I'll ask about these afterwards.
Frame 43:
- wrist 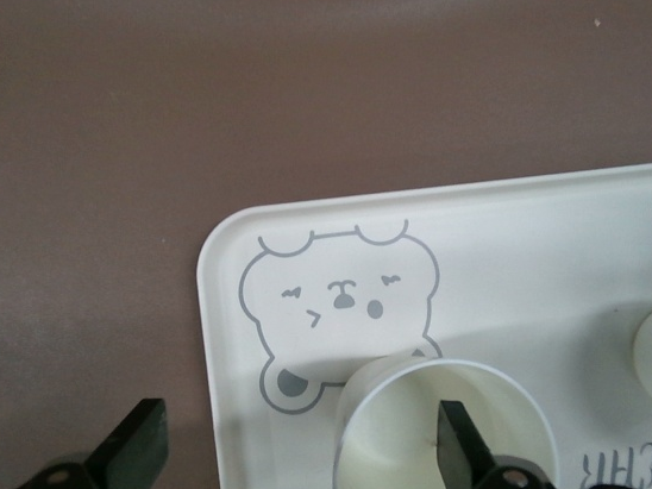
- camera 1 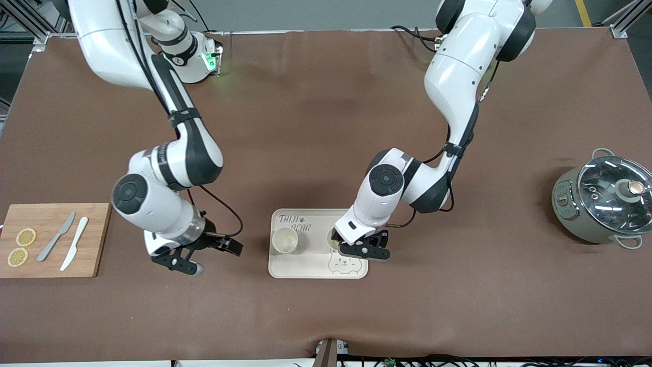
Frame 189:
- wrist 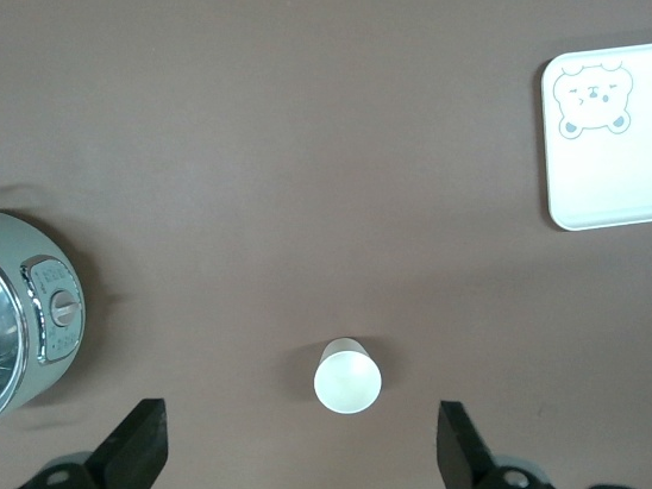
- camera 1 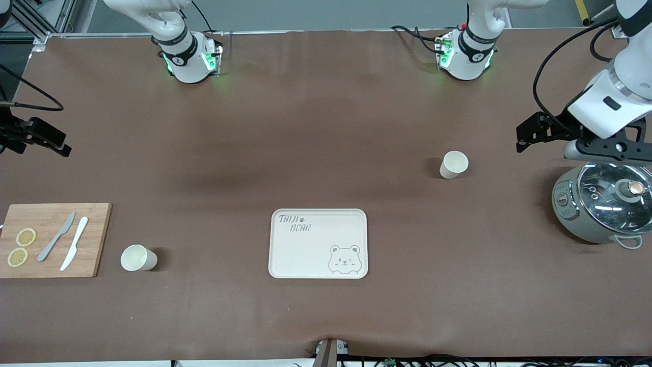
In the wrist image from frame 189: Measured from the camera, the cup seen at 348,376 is 520mm away.
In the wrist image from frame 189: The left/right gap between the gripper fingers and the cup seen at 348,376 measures 30mm right.
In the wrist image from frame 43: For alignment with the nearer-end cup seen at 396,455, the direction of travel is right.
